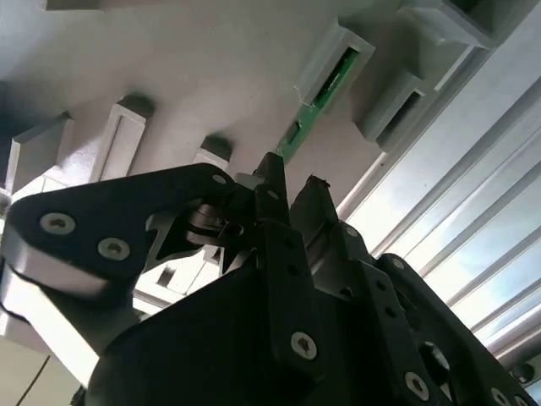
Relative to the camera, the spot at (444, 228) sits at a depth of 22.1 centimetres.
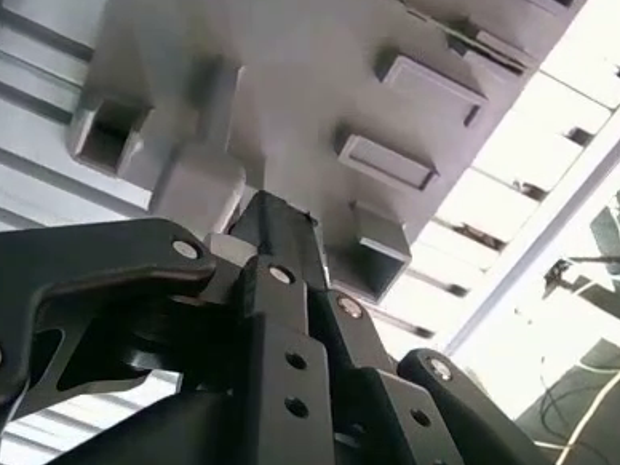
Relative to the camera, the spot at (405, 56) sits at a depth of 33.5 centimetres.
